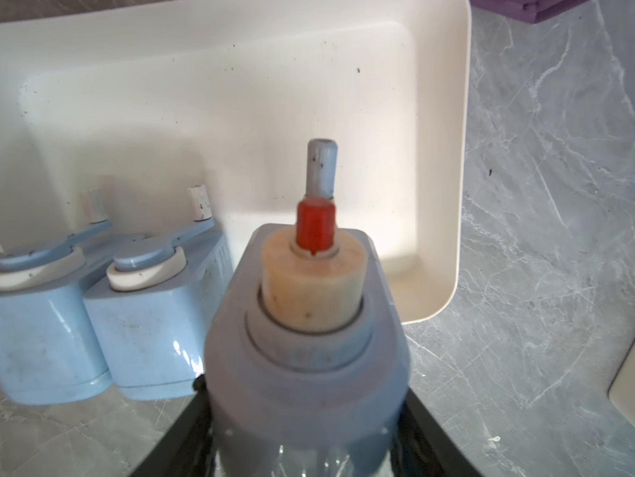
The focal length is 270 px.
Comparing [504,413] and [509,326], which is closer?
[509,326]

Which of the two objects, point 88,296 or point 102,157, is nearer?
point 88,296

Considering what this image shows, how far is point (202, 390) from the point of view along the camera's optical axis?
3.08 inches

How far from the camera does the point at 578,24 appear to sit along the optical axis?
176mm

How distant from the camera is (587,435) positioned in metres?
0.311

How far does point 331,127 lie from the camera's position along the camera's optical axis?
178 millimetres

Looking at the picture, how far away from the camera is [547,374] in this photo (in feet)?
0.900

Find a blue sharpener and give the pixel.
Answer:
(306,338)

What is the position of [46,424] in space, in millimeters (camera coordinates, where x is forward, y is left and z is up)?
(234, 247, -159)

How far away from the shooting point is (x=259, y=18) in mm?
153

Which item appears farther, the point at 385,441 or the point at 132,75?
the point at 132,75

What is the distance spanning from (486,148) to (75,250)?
26.4cm

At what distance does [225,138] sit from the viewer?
173mm

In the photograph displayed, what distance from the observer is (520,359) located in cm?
26.4

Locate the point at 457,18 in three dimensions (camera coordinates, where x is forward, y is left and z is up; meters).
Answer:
(0.140, -0.072, 0.107)

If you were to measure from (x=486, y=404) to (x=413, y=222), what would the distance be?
20.9 centimetres

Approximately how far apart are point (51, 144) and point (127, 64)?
2.75 inches

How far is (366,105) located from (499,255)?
0.517 feet
